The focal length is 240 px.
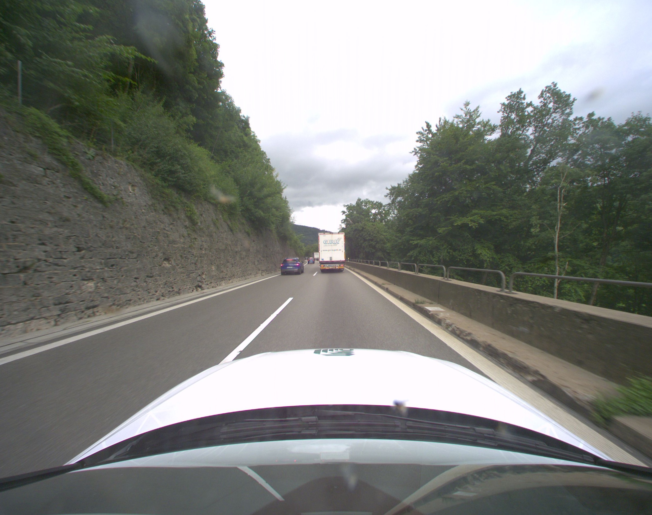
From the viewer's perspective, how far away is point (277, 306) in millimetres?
7650

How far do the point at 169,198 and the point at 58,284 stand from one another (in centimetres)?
606

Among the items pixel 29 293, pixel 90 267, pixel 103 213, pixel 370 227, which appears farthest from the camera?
pixel 370 227

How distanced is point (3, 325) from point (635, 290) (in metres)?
49.0

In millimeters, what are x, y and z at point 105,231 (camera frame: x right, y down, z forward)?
(-6746, -722, 7322)

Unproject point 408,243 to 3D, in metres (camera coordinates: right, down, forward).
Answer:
(8.87, -1.42, 27.91)

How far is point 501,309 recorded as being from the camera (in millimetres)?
4497

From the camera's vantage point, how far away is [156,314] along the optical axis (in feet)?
22.5

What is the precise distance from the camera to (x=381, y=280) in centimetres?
1407

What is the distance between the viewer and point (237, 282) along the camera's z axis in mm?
15451

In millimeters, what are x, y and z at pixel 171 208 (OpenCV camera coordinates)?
(-6919, -2036, 10594)

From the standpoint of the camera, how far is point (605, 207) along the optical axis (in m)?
24.4

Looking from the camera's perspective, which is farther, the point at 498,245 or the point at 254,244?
the point at 498,245

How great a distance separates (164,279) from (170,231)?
2.26m

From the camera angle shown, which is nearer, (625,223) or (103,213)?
(103,213)

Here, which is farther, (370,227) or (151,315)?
(370,227)

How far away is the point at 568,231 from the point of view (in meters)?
24.5

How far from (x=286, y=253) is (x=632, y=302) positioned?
4412cm

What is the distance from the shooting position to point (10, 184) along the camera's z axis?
209 inches

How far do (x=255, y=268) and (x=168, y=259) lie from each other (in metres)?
10.3

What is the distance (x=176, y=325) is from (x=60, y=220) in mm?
4016

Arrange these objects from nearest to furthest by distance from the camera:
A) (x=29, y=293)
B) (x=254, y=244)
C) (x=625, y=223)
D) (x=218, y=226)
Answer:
1. (x=29, y=293)
2. (x=218, y=226)
3. (x=254, y=244)
4. (x=625, y=223)

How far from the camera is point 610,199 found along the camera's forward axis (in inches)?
985
